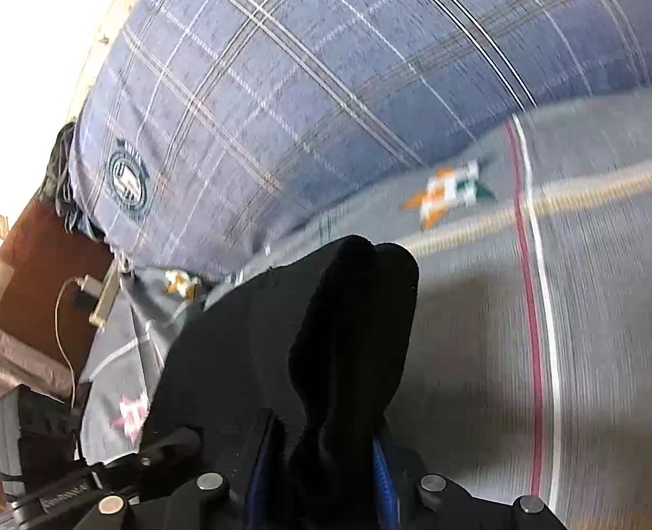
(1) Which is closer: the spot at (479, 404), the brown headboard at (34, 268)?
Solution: spot at (479, 404)
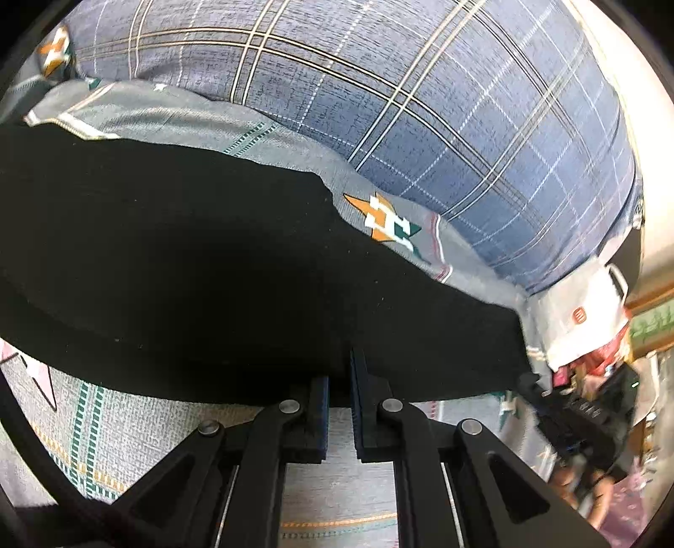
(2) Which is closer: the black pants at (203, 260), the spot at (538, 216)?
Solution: black pants at (203, 260)
